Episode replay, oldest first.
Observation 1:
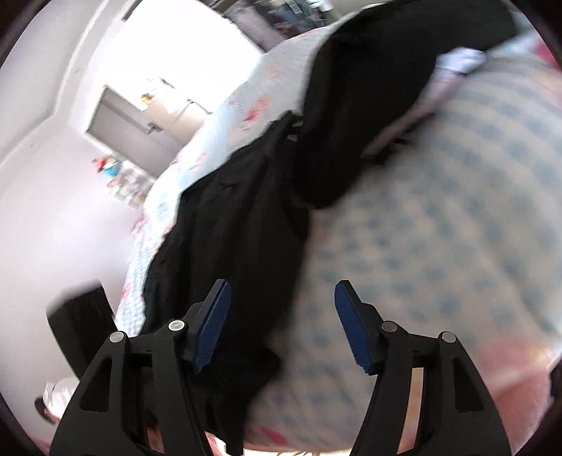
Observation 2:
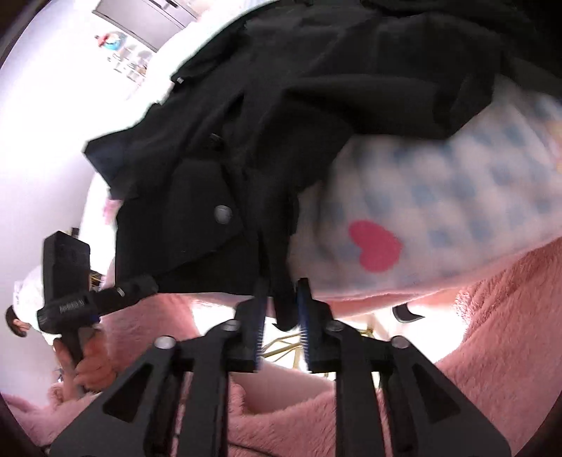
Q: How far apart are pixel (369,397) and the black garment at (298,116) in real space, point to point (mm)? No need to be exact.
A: I get 117 mm.
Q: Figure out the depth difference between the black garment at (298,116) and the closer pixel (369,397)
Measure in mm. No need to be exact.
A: Close to 53 mm.
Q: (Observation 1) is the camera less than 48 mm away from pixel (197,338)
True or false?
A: false
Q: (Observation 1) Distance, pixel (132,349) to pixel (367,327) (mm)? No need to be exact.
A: Straight line: 86 mm.
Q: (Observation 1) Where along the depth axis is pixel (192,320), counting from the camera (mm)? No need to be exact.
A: Close to 77 mm.
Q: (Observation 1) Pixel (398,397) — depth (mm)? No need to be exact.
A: Estimated at 36 mm.
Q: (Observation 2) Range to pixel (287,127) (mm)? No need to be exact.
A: It's 98 mm away.
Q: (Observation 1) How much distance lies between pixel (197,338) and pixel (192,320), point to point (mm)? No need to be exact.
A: It's about 12 mm.
